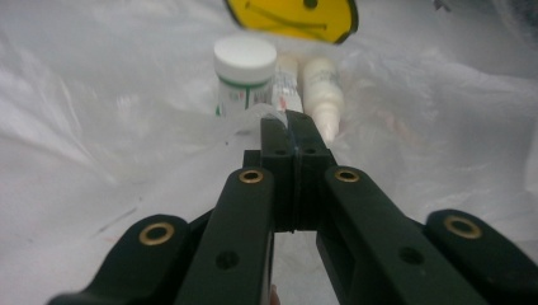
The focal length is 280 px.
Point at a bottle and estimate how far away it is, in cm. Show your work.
Location: (321, 90)
Opposite edges: (303, 101), (342, 99)
Size in pixels = sqrt((342 - 303)^2 + (101 - 99)^2) = 39 px
Actual size ≈ 3.2 cm
Depth = focal length * actual size / size in pixels = 280 * 3.2 / 39 = 23.0 cm
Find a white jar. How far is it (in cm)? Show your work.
Location: (244, 54)
Opposite edges: (242, 36), (250, 105)
Size in pixels = sqrt((250 - 242)^2 + (105 - 36)^2) = 69 px
Actual size ≈ 4.9 cm
Depth = focal length * actual size / size in pixels = 280 * 4.9 / 69 = 19.9 cm
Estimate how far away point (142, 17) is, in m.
0.274
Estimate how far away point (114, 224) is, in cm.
14.8
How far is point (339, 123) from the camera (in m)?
0.222
